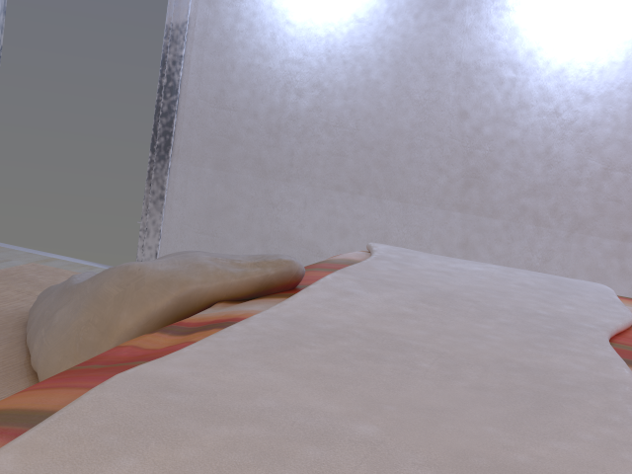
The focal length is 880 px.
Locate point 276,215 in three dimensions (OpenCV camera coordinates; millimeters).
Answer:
(-150, -83, 3398)

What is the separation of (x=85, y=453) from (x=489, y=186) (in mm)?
2646

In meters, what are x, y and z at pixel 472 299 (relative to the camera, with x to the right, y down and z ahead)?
(0.25, 0.10, 1.40)

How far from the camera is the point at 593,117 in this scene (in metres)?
3.02

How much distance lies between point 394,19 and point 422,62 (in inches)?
7.5

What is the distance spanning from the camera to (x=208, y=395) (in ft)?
2.59

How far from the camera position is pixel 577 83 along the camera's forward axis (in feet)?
9.91

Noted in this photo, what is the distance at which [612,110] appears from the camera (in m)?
3.00

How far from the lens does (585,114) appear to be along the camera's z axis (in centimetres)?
302

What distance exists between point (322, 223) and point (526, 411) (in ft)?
8.15

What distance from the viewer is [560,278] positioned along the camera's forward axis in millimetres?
1731

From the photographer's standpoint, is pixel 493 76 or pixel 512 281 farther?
pixel 493 76

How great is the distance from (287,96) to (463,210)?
2.62 feet

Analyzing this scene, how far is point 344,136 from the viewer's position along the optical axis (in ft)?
10.8

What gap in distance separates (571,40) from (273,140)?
116cm

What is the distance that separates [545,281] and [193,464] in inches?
45.0

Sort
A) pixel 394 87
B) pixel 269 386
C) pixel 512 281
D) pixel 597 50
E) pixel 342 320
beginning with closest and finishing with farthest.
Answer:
pixel 269 386 < pixel 342 320 < pixel 512 281 < pixel 597 50 < pixel 394 87

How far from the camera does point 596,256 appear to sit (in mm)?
3059

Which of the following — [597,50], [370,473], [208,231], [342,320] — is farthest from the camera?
[208,231]

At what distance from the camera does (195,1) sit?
11.2 ft

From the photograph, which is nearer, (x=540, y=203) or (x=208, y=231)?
(x=540, y=203)

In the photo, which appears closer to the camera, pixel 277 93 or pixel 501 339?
pixel 501 339

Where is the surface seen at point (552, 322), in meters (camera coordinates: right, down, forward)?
(0.36, 0.13, 1.33)
